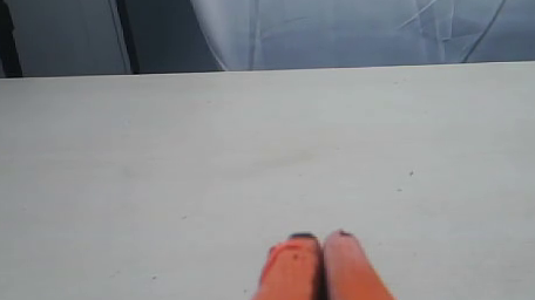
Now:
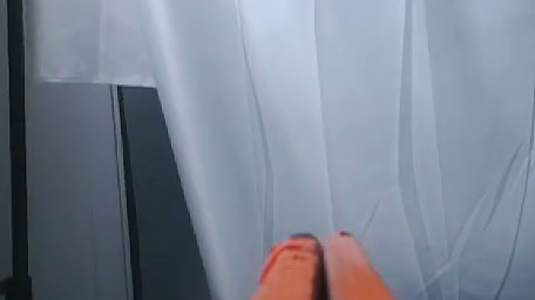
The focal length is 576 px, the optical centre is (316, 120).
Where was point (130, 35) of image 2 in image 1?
out of view
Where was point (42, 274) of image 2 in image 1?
[24, 8]
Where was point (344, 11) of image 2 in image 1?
out of view
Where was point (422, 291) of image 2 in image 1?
[415, 18]
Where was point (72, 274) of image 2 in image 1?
[55, 8]
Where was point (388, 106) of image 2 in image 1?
out of view
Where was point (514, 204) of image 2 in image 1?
out of view
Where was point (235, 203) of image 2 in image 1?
out of view
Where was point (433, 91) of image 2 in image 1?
out of view
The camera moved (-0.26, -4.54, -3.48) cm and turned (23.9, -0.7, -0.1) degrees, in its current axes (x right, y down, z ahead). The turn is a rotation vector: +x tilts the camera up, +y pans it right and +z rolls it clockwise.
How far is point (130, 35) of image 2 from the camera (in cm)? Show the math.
Match in image 1: out of view, so can't triangulate
Estimated depth ≈ 76.6 cm
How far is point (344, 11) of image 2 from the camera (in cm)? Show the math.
Match in image 1: out of view, so can't triangulate
Estimated depth ≈ 74.4 cm
